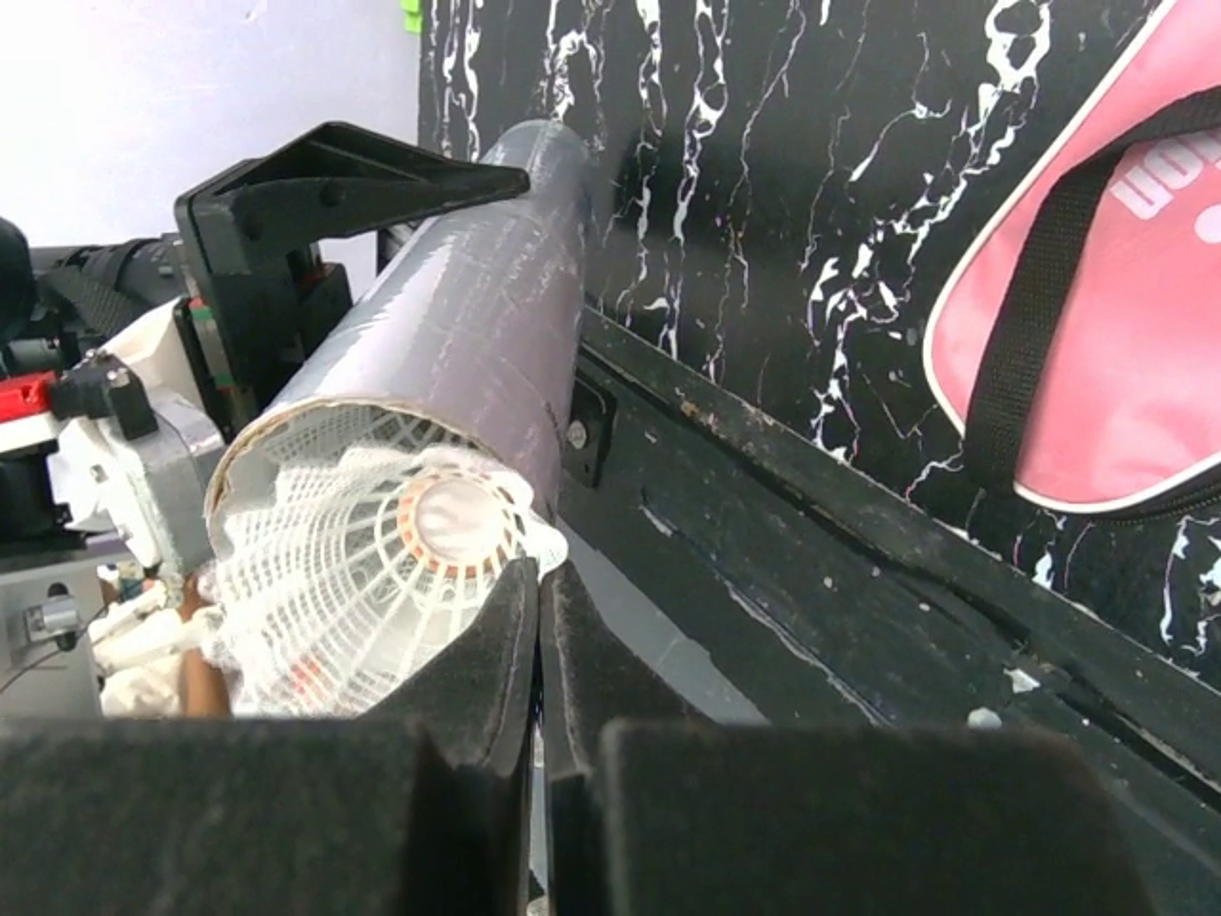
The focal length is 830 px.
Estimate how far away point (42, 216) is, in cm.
67.3
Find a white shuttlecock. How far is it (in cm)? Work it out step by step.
Position in the image: (361, 563)
Endpoints: (222, 665), (491, 460)
Size in the image = √((491 - 222)² + (665 - 460)²) = 338 px
Actual size ≈ 6.5 cm
Depth = focal length × actual size / size in the image = 830 × 6.5 / 338 = 16.0 cm
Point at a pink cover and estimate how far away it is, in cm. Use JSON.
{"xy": [1204, 353], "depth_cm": 23.3}
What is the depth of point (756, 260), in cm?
40.3
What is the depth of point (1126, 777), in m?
0.290
